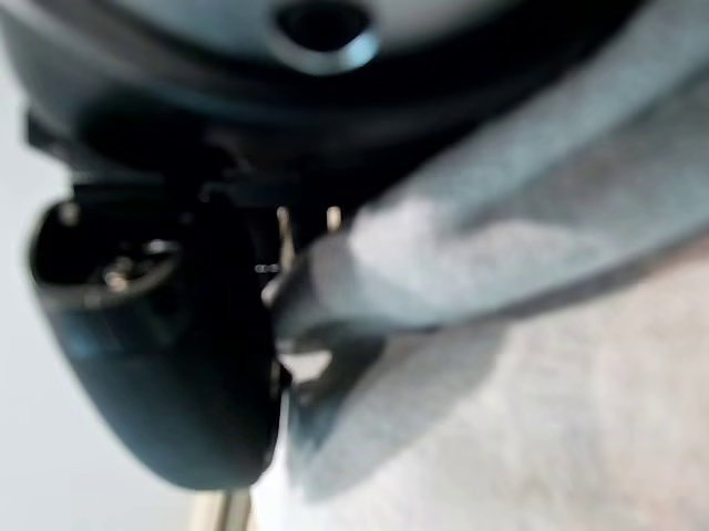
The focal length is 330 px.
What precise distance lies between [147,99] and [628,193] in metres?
0.08

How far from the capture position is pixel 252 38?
52 millimetres

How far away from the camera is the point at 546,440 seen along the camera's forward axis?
64 mm

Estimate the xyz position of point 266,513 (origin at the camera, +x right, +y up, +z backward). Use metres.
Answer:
(-0.025, -0.067, -0.094)

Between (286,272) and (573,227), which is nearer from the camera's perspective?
(573,227)

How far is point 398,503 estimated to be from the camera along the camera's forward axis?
0.235ft

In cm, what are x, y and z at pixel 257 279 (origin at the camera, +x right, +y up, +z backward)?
(-2.5, -0.1, -8.7)

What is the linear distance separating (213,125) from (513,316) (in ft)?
0.24

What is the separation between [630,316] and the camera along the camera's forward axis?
0.210 feet

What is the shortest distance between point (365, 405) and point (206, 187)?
62 mm

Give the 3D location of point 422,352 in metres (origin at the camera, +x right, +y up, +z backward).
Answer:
(0.016, -0.018, -0.079)

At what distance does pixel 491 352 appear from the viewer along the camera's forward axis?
2.84 inches

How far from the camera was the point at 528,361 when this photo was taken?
6.8 cm

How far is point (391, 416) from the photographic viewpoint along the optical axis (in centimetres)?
7.6

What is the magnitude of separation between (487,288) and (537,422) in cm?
2.8

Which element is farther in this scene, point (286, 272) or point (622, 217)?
point (286, 272)

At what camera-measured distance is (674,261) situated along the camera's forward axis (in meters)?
0.06

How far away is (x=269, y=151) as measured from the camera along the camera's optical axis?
6.5 centimetres

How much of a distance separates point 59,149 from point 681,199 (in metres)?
0.12

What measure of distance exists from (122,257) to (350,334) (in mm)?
53

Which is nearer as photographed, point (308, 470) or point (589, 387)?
point (589, 387)
